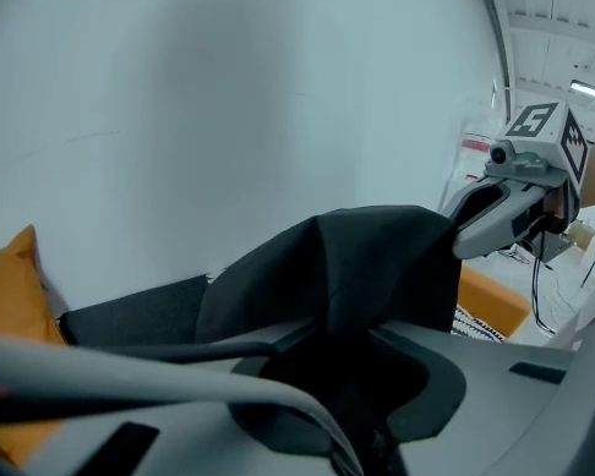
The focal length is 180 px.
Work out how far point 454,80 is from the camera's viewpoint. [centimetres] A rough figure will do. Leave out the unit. 55
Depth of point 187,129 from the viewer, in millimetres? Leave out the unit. 268
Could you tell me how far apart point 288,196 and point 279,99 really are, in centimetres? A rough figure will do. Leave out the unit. 21
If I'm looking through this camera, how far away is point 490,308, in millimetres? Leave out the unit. 470
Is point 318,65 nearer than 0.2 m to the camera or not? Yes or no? No.
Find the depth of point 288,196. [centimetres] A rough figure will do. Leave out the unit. 43
